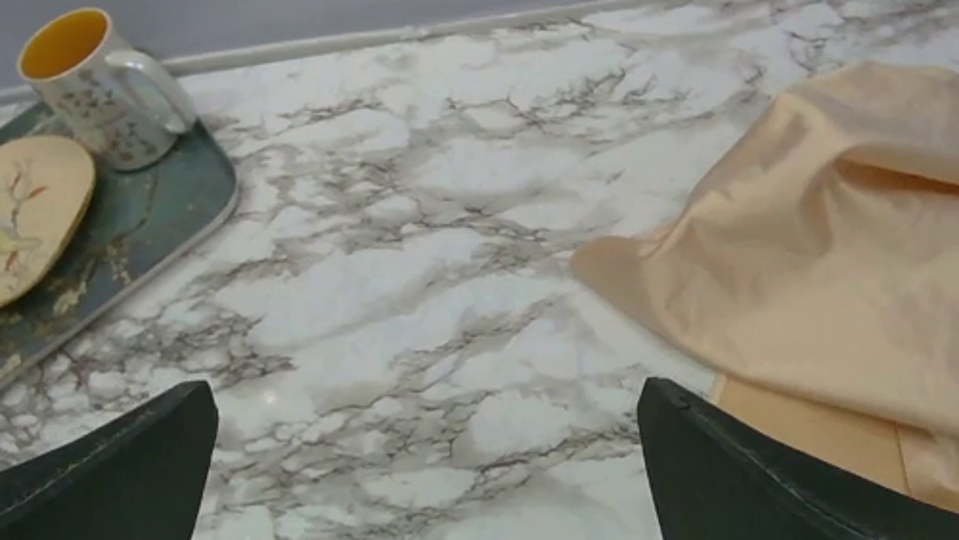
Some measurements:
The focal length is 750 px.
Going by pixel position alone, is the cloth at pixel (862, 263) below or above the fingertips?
The cloth at pixel (862, 263) appears above the fingertips in the picture.
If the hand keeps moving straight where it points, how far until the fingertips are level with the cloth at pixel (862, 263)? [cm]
The approach depth from the fingertips to the cloth at pixel (862, 263) is about 22.5 centimetres.
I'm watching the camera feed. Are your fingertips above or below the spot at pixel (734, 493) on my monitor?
The fingertips appear above the spot at pixel (734, 493) in the frame.
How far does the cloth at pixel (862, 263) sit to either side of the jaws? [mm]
The arm's lateral step to align the jaws with the cloth at pixel (862, 263) is 255 millimetres to the right.
